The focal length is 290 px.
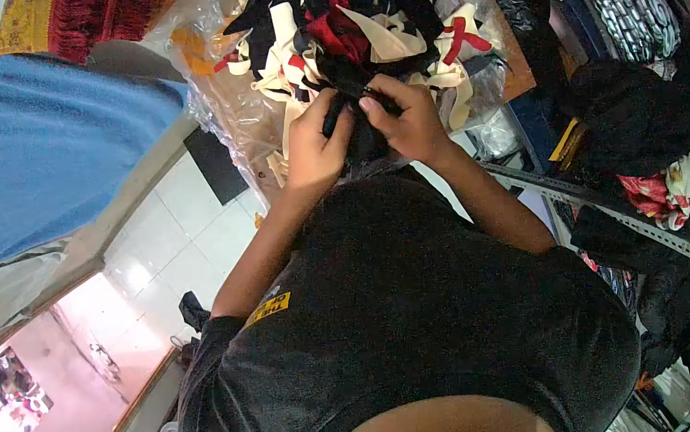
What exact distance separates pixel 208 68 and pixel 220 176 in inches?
36.02

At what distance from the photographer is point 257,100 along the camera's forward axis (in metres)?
0.623

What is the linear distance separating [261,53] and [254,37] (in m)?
0.042

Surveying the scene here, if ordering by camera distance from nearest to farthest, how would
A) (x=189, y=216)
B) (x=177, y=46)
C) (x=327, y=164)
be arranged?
(x=327, y=164) < (x=177, y=46) < (x=189, y=216)

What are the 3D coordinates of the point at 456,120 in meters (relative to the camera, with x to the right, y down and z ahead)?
(0.256, -0.215, 0.606)

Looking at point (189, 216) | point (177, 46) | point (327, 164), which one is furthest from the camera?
point (189, 216)

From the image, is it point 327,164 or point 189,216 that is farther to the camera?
point 189,216

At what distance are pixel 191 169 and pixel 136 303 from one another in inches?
51.40

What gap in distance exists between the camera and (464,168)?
35.3 cm

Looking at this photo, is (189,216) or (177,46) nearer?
(177,46)

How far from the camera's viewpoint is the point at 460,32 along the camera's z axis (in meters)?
0.506

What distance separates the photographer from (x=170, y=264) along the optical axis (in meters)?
1.638

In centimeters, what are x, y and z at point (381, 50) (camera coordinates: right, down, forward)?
(6.9, -29.8, 46.5)

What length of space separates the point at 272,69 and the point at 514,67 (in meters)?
0.621

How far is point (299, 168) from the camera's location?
1.103 feet

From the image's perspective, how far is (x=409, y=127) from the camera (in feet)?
1.036

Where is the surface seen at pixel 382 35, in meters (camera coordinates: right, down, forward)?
(0.070, -0.320, 0.447)

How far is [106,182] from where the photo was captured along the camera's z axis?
745mm

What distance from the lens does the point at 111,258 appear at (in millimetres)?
1645

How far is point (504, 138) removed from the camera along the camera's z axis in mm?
1181

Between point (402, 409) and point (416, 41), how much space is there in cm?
57.8

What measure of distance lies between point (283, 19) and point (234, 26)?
132 mm
